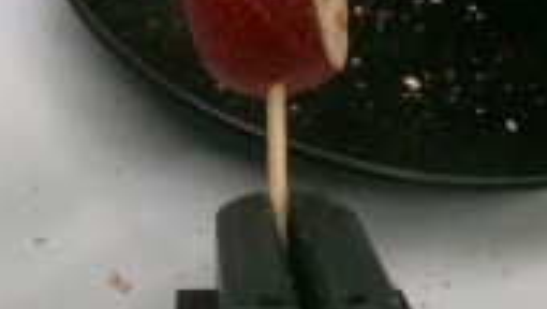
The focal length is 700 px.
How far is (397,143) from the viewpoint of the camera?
17.5 cm

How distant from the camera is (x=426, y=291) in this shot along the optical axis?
6.62 inches

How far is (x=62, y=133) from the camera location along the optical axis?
18.3 cm

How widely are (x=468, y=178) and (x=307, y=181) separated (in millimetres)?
42

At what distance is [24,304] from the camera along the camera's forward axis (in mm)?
147

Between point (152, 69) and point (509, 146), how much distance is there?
9.0 cm

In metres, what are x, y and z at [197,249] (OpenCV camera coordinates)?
(-0.018, 0.023, 0.165)

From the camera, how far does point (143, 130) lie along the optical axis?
188mm

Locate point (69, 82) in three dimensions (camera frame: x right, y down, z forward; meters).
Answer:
(-0.058, -0.020, 0.196)

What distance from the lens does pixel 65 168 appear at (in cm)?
17.5

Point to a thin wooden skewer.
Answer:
(275,156)

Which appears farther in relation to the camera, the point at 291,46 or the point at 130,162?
the point at 130,162

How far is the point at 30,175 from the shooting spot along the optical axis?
17.2 centimetres

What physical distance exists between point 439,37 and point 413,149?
6.4 centimetres

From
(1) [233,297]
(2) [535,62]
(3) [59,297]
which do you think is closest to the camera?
(1) [233,297]

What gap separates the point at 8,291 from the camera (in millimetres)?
149

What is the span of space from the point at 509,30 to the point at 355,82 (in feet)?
0.202

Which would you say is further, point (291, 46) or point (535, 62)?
point (535, 62)
